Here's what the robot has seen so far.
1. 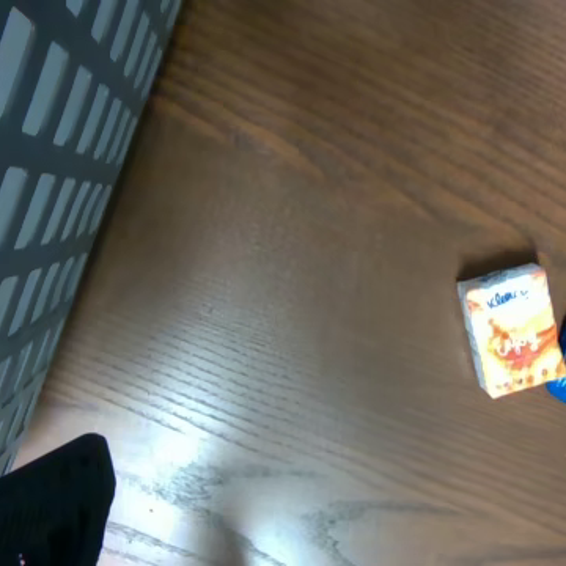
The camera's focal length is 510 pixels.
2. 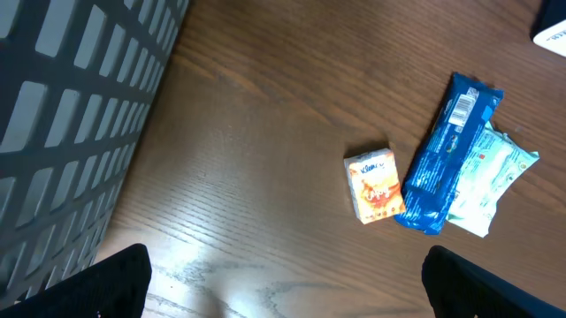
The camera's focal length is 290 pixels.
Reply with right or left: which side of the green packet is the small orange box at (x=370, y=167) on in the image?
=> left
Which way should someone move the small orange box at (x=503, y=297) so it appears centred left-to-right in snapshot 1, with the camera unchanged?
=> left
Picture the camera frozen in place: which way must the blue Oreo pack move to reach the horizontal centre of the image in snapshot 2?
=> left
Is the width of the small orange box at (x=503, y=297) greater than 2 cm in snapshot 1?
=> Yes
